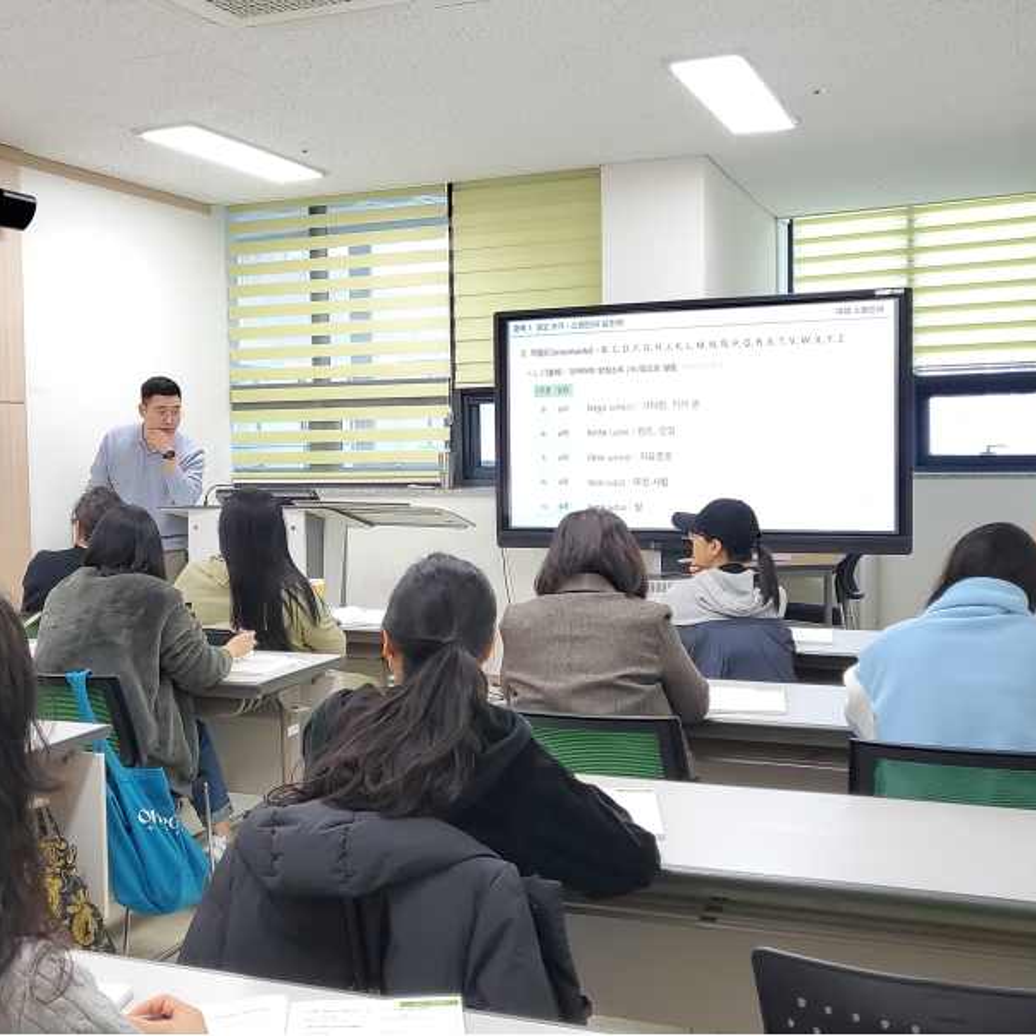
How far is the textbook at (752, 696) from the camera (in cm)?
289.5
